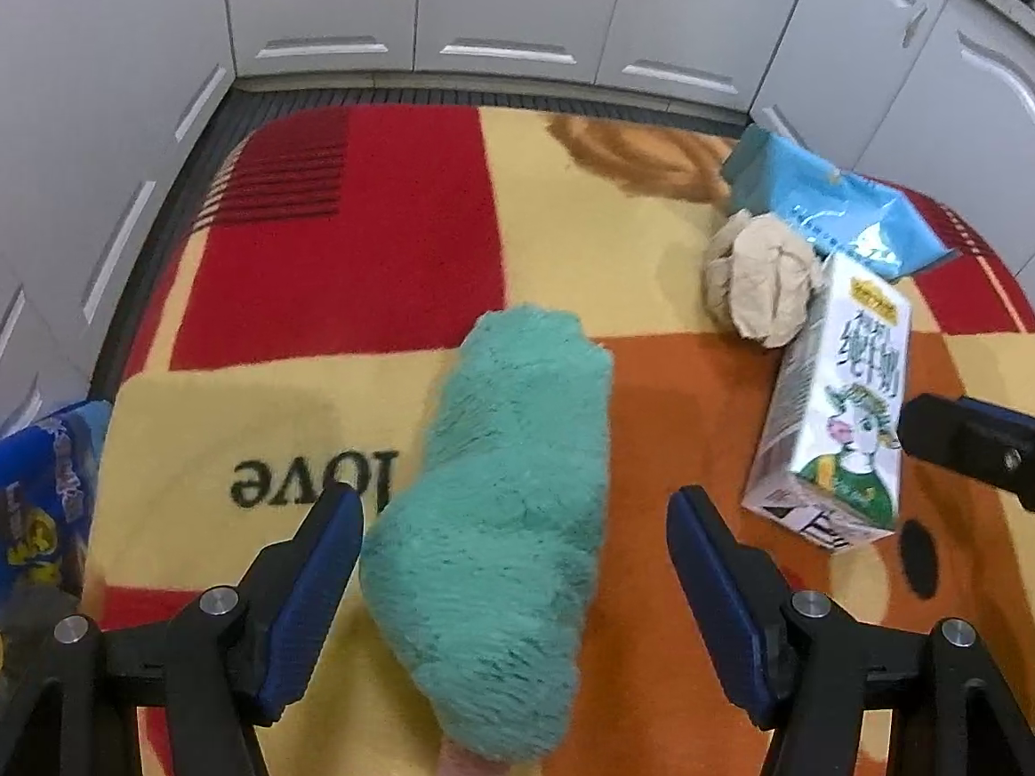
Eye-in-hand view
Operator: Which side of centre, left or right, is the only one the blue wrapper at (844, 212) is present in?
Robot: Right.
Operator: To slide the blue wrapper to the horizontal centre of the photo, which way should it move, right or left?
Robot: Left.
